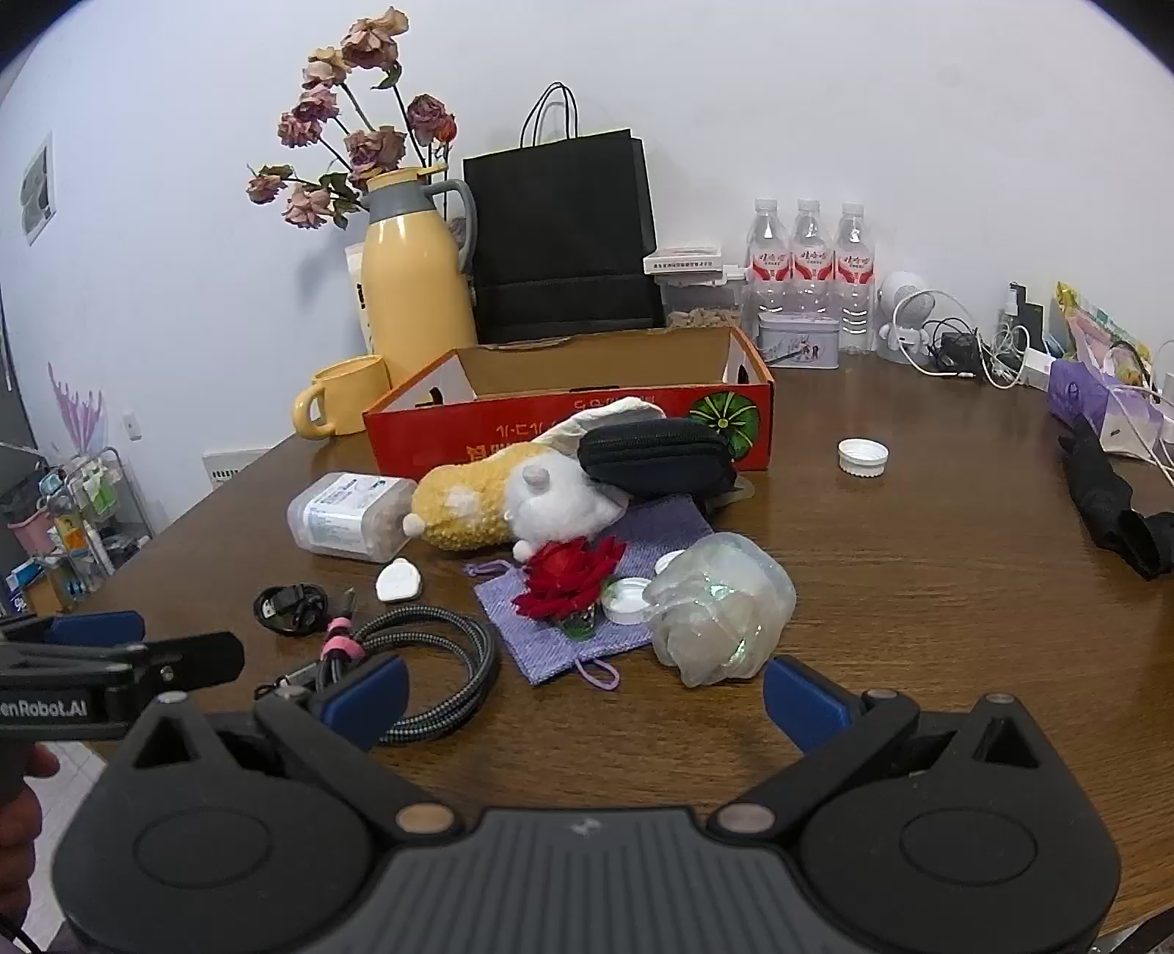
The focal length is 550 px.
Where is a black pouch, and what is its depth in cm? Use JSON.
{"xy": [674, 455], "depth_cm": 25.7}
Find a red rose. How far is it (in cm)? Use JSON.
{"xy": [564, 574], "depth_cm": 25.6}
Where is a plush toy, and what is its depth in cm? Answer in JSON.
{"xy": [532, 494], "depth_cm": 27.4}
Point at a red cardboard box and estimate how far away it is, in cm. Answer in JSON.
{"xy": [703, 365], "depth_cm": 58.3}
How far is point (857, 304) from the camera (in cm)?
64.7
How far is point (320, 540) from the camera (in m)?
0.346
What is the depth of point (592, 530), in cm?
27.7
